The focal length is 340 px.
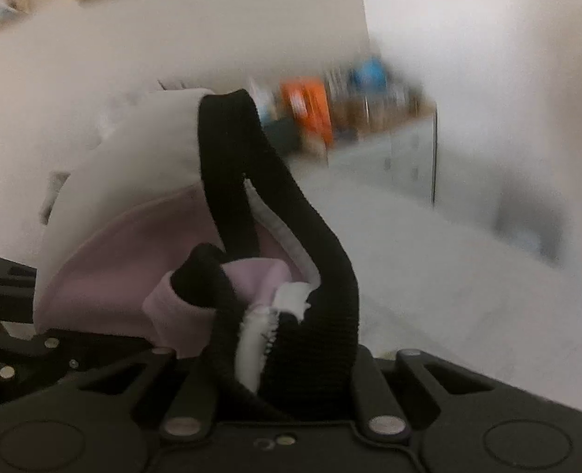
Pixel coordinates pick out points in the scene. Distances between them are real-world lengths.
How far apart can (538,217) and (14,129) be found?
170.4 cm

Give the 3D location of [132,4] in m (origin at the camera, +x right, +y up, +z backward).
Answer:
(-0.459, 0.704, -0.811)

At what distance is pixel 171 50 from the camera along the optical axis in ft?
3.078

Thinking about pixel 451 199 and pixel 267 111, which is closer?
pixel 267 111

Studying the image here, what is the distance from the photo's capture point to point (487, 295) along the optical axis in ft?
1.485

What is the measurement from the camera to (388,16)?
114.7 cm

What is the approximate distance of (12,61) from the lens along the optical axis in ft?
2.234

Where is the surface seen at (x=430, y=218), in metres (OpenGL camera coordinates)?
(0.263, 0.037, -0.633)

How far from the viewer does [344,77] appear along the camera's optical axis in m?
1.235

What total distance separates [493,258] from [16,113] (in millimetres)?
1220

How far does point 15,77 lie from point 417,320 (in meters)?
1.149

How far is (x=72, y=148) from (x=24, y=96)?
23.4 centimetres

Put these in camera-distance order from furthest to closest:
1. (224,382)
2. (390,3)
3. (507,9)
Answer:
1. (390,3)
2. (507,9)
3. (224,382)

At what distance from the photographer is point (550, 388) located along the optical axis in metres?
0.308

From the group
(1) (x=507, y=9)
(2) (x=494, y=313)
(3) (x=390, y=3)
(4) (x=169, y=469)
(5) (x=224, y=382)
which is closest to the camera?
(4) (x=169, y=469)

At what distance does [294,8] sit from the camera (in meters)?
1.071

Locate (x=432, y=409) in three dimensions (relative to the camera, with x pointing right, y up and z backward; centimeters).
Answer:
(3.0, -3.6, -6.4)

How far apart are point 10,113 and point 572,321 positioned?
135.8cm

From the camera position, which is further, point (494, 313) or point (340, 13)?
point (340, 13)

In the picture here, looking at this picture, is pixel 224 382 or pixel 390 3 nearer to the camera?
pixel 224 382

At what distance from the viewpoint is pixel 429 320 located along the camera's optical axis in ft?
1.431

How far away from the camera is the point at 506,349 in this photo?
0.371m

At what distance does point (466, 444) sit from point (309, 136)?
1005 millimetres
